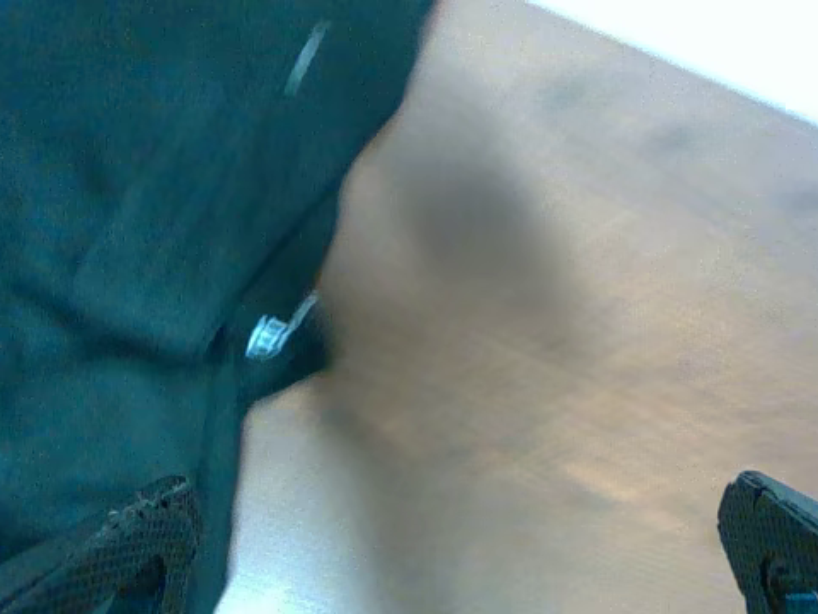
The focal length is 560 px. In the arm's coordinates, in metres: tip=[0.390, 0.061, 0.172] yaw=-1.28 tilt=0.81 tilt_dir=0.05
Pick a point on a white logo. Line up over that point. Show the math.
White logo: pixel (271, 333)
Spot straight below the gripper: (364, 496)
Error right in the picture ≈ -0.050 m
Error up in the picture ≈ 0.076 m
Picture right, in the arm's axes = (cos(yaw), sin(yaw)) = (cos(-1.28), sin(-1.28)) = (0.287, -0.958)
Picture up, in the arm's axes = (-sin(yaw), cos(yaw)) = (0.958, 0.287)
Move = error right × picture right + error up × picture up = -0.050 × (0.287, -0.958) + 0.076 × (0.958, 0.287) = (0.058, 0.070) m
New position = tip + move = (0.390, 0.061) + (0.058, 0.070) = (0.448, 0.131) m
Distance to move = √(0.058² + 0.070²) = 0.091 m
Already lined up (within 0.02 m)? 0.091 ≥ 0.02, so no
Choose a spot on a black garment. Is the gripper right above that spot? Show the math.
Black garment: pixel (142, 128)
Spot straight below the gripper: (364, 496)
Error right in the picture ≈ -0.123 m
Error up in the picture ≈ 0.174 m
Picture right, in the arm's axes = (cos(yaw), sin(yaw)) = (cos(-1.28), sin(-1.28)) = (0.287, -0.958)
Picture up, in the arm's axes = (-sin(yaw), cos(yaw)) = (0.958, 0.287)
Move = error right × picture right + error up × picture up = -0.123 × (0.287, -0.958) + 0.174 × (0.958, 0.287) = (0.131, 0.168) m
New position = tip + move = (0.390, 0.061) + (0.131, 0.168) = (0.521, 0.229) m
Distance to move = √(0.131² + 0.168²) = 0.213 m
Lined up (within 0.02 m)? 0.213 ≥ 0.02, so no
